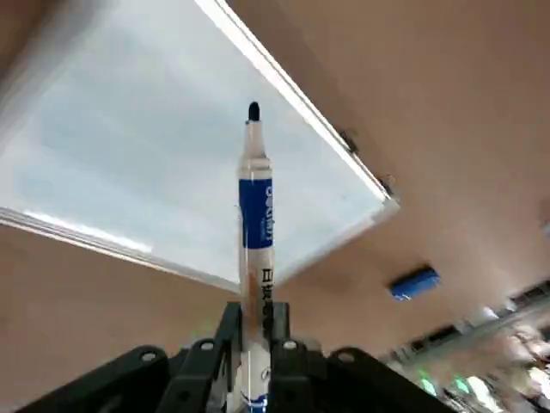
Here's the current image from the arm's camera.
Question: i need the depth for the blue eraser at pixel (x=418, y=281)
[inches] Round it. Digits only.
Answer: 29

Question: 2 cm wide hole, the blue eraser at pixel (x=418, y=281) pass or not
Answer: No

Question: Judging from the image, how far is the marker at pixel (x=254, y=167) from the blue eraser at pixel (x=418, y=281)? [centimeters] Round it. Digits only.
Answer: 71

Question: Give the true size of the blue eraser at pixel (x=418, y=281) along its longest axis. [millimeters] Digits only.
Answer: 107

